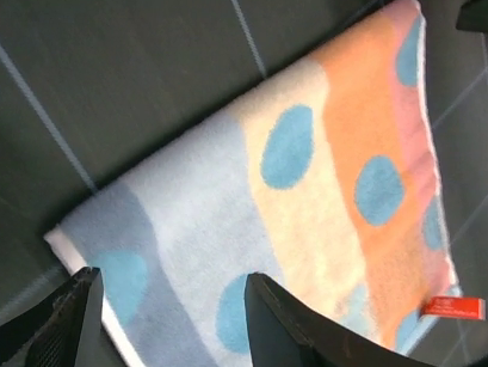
How much does the wrist need to advance for the fingertips to be even with the towel near column 306, row 185, in inches? Leave out the unit.
Answer:
4.0
Sideways adjustment for the towel near column 306, row 185, in inches?
Answer:
right by 2.9
